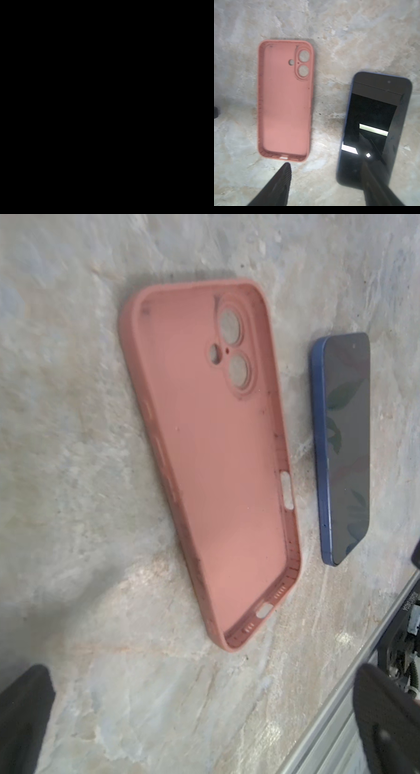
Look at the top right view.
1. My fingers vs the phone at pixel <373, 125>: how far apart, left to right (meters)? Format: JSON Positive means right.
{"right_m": 0.063}
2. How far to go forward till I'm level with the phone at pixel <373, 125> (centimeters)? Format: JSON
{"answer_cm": 6.0}
